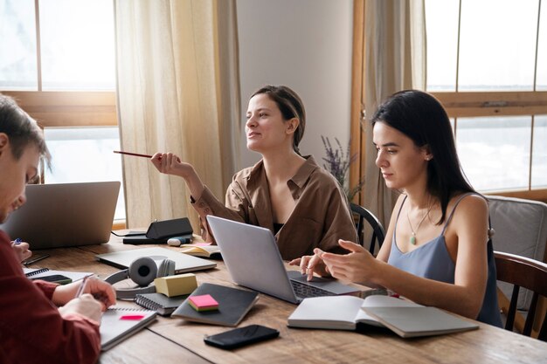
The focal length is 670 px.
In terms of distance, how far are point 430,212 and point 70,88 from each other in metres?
1.82

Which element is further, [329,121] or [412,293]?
[329,121]

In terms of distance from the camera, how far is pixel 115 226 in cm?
304

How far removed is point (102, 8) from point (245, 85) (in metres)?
0.77

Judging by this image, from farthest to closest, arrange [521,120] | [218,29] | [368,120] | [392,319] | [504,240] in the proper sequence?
[521,120] > [368,120] > [218,29] > [504,240] > [392,319]

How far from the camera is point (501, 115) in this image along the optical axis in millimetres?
4195

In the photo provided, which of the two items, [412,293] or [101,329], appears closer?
[101,329]

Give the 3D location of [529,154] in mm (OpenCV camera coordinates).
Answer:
(1706, -187, 4445)

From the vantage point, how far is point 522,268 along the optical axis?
64.0 inches

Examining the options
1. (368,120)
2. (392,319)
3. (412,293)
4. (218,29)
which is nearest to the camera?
(392,319)

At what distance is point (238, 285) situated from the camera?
1.63 m

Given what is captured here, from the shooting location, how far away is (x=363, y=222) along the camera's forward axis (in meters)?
3.66

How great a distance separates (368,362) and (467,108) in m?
3.22

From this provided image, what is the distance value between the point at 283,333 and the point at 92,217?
1086 millimetres

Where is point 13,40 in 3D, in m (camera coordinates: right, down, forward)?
(-1.08, -0.59, 2.77)

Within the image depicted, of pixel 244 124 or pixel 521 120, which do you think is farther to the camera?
pixel 521 120

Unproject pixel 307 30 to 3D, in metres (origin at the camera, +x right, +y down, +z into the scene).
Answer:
(0.18, -0.79, 3.50)

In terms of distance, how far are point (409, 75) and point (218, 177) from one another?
1339mm

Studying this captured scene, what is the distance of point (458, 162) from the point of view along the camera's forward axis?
1.71 meters

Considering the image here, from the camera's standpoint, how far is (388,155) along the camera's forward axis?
1747 mm

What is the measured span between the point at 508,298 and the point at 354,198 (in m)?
1.62

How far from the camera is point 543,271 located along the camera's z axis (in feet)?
5.03

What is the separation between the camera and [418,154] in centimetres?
172
